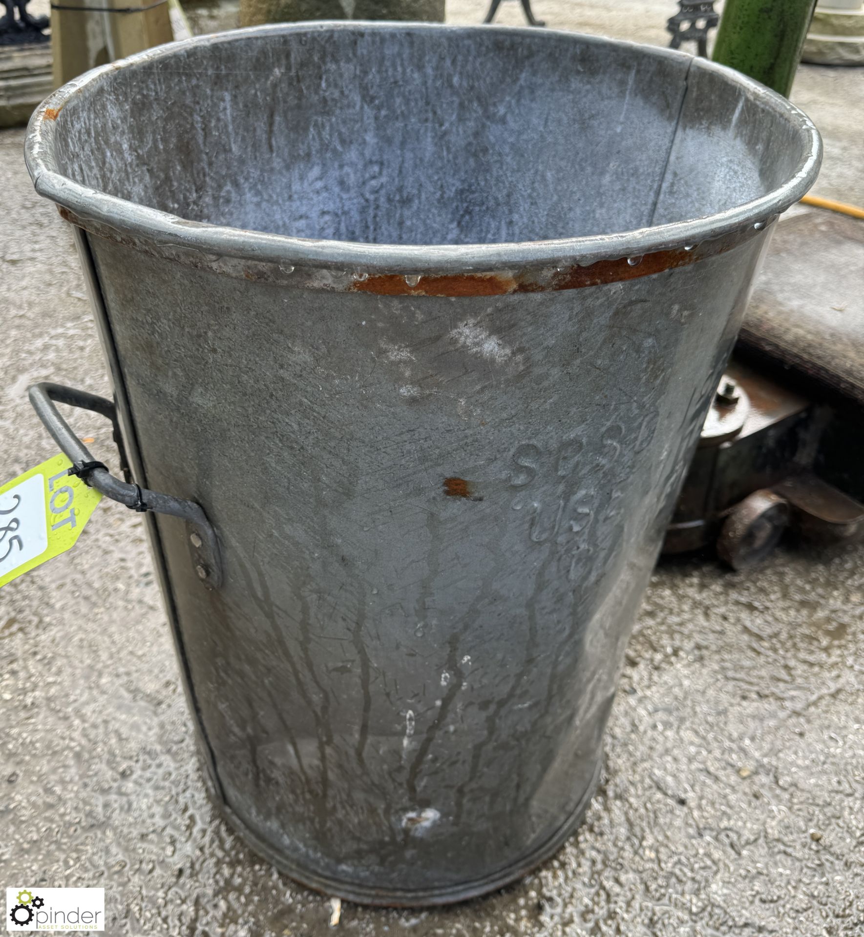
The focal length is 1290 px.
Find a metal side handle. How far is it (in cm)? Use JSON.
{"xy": [115, 484], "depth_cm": 76.9}
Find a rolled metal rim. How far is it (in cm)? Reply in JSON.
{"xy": [396, 257], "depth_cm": 62.8}
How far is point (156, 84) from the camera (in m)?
0.922
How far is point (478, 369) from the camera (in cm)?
68.5
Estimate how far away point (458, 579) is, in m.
0.779
